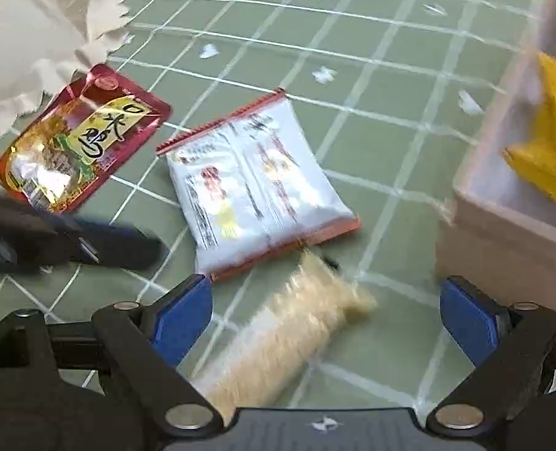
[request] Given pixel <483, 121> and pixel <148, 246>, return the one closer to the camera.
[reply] pixel <148, 246>
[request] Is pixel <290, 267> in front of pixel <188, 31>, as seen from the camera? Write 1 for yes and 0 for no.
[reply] 1
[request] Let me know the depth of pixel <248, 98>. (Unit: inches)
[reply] 11.8
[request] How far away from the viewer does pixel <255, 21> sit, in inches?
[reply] 13.6
